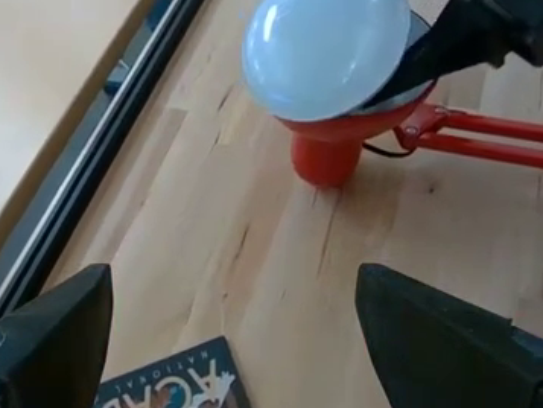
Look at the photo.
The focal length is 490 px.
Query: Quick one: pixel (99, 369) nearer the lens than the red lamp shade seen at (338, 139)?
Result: yes
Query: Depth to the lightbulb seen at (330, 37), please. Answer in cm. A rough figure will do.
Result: about 28 centimetres
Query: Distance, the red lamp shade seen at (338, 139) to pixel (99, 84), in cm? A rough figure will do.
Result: about 35 centimetres
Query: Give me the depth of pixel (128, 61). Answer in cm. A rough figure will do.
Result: about 58 centimetres
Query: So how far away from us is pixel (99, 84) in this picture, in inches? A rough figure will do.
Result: about 22 inches
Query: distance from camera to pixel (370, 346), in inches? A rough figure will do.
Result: about 4 inches
